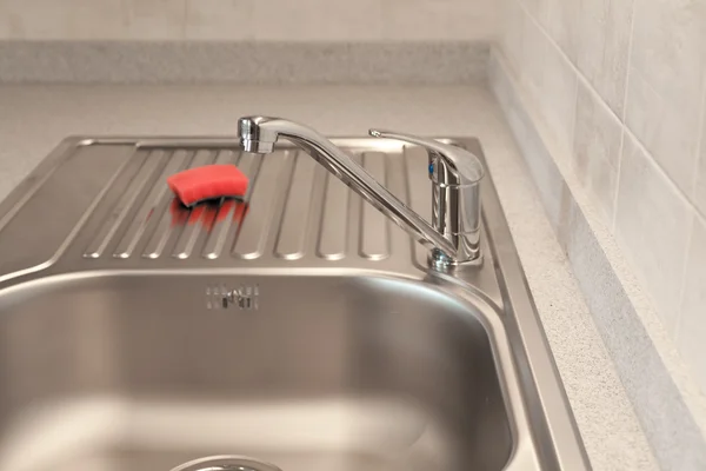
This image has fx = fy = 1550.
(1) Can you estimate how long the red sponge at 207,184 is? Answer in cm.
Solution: 7.9 centimeters
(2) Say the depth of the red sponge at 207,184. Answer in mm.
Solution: 1581 millimeters
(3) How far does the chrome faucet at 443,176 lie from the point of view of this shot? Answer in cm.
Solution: 138.3 centimeters
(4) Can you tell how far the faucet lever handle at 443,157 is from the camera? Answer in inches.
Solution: 53.8 inches
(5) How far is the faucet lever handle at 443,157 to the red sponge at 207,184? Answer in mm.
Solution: 314 millimeters
